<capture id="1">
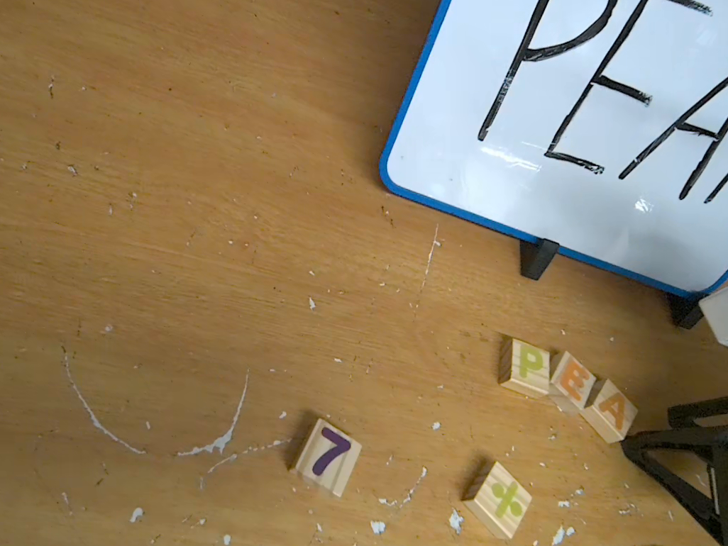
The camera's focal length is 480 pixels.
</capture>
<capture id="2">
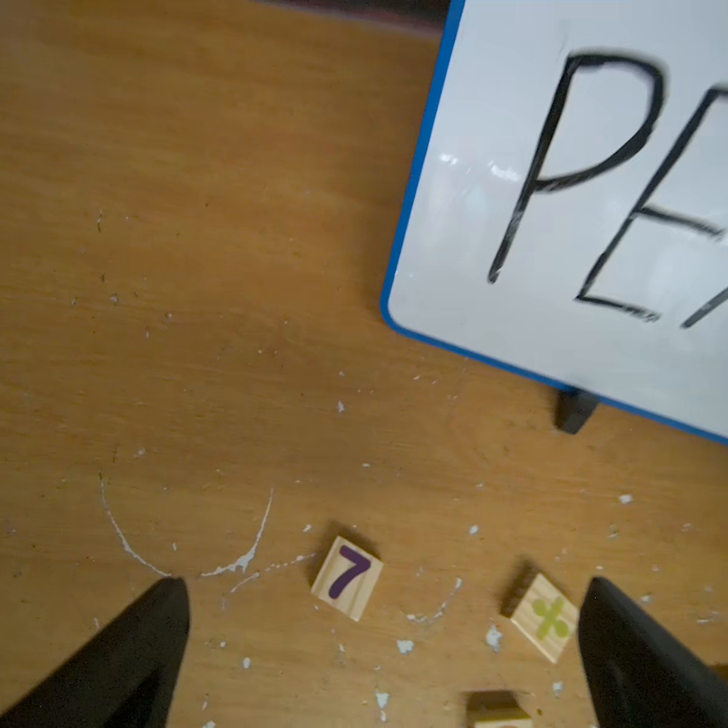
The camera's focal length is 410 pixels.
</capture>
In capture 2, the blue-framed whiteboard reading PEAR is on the right.
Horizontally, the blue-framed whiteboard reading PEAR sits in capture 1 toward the right.
